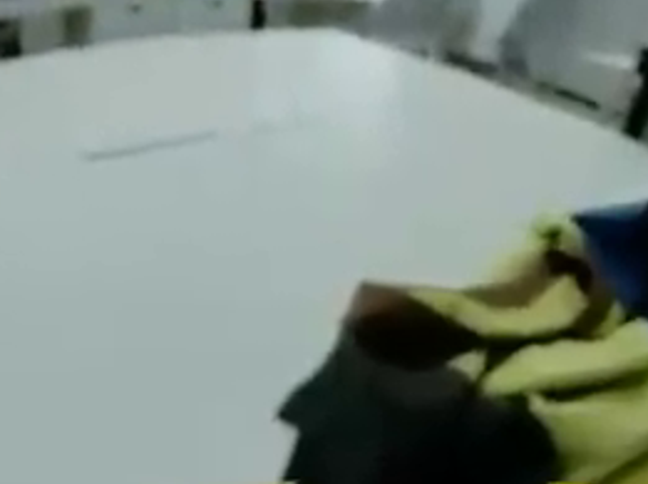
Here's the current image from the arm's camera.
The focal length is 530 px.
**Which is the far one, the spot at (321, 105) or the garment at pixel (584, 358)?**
The spot at (321, 105).

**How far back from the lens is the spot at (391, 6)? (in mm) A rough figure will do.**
2509 millimeters.

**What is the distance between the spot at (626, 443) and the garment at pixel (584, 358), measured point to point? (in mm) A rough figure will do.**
41 millimeters.

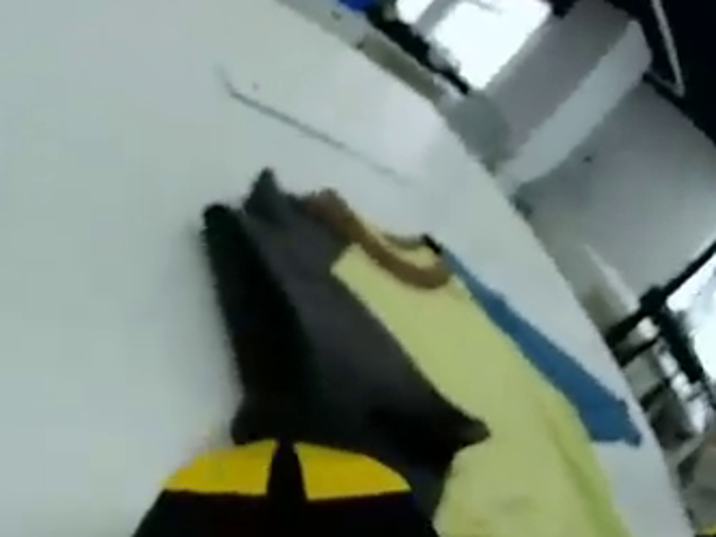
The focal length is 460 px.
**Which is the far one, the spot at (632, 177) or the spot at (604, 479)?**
The spot at (632, 177).

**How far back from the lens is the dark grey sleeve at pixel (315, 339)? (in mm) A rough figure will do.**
155 millimeters.

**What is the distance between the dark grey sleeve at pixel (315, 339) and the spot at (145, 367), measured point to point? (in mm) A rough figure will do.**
58 millimeters.

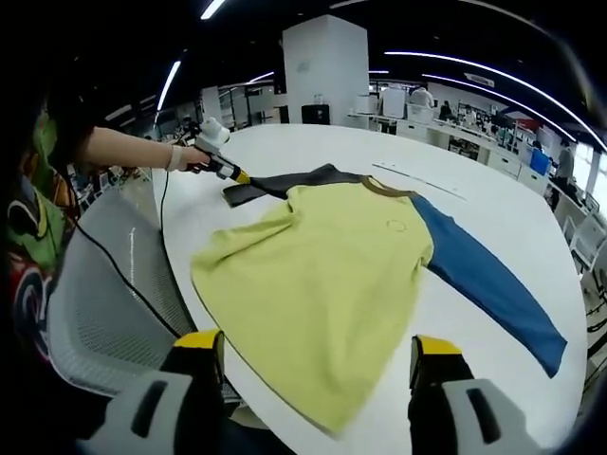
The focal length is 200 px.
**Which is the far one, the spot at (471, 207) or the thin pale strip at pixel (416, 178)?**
The thin pale strip at pixel (416, 178).

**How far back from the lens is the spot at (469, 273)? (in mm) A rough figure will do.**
221 millimeters.

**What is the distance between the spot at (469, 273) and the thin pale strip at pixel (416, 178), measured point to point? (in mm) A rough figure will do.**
339 millimeters.

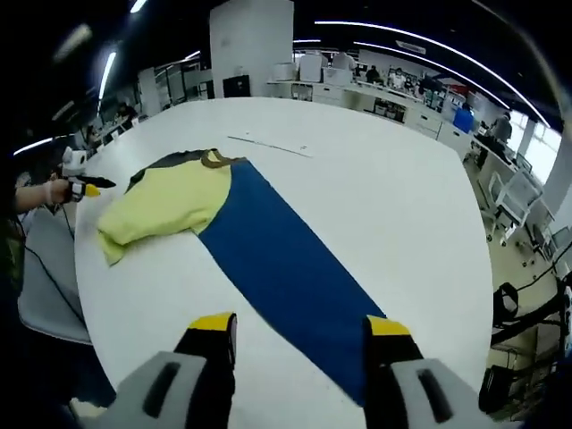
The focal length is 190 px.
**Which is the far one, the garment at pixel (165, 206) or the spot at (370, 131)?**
The spot at (370, 131).

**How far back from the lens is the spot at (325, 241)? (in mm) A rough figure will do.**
247 millimeters.

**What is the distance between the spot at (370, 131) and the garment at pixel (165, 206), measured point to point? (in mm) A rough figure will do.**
645 millimeters.

